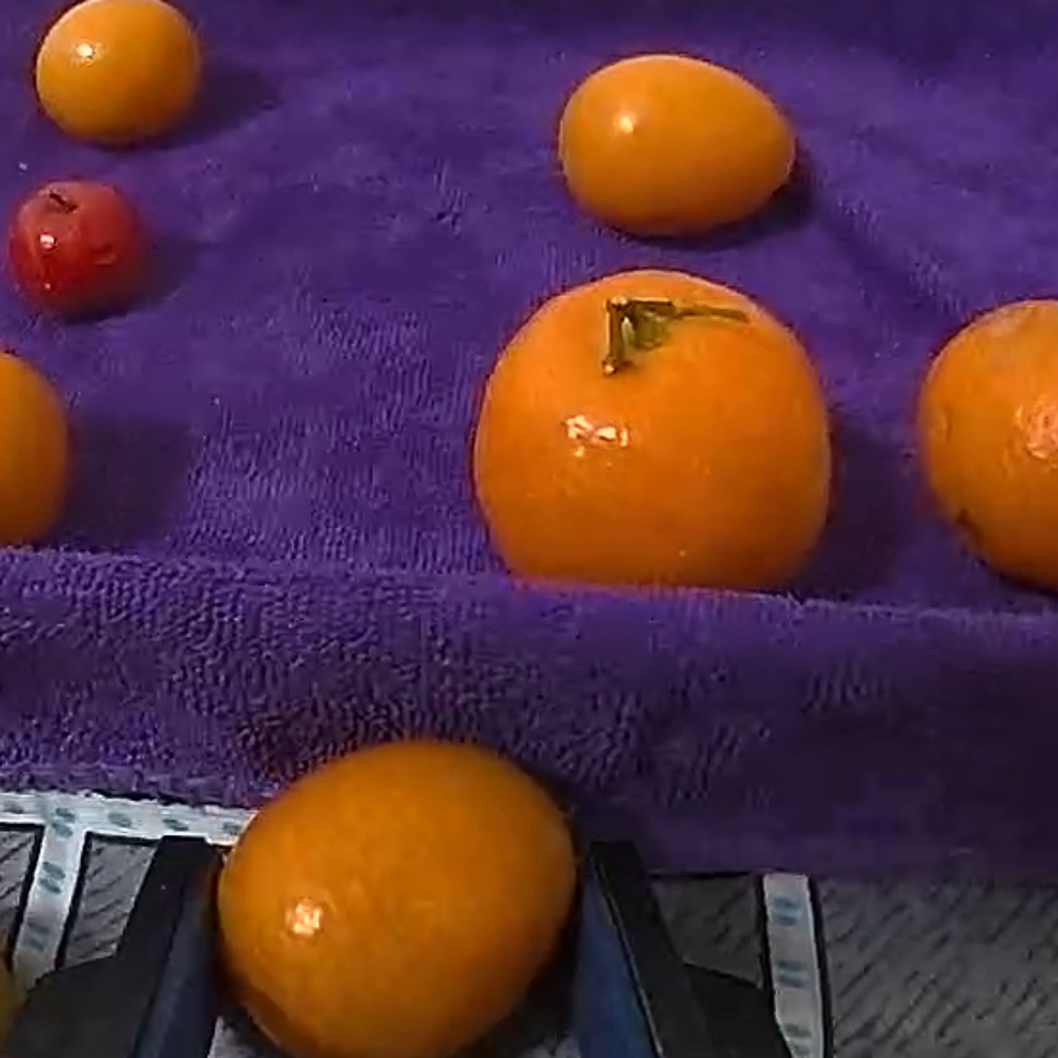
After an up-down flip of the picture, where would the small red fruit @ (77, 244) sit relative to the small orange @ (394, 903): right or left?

left

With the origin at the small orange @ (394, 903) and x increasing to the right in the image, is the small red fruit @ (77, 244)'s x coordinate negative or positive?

negative

